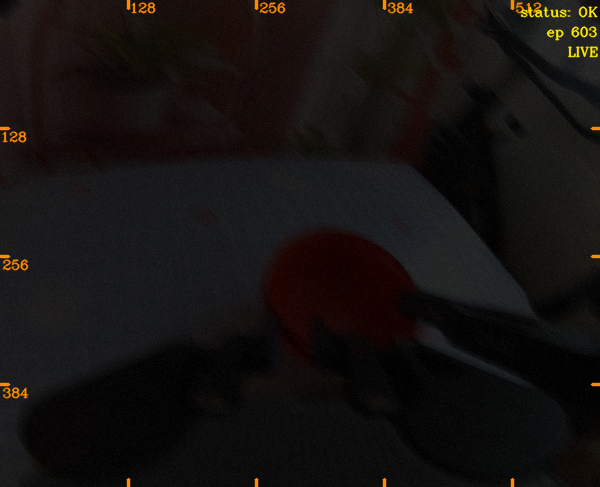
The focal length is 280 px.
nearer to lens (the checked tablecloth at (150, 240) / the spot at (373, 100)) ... the checked tablecloth at (150, 240)
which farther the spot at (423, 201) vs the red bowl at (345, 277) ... the spot at (423, 201)
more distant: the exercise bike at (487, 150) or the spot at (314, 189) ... the exercise bike at (487, 150)
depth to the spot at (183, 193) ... 313 millimeters
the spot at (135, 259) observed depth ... 237 millimeters
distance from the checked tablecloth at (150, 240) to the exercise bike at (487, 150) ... 805 millimeters
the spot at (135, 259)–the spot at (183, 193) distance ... 110 millimeters
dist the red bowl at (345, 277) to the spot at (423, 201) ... 315 millimeters
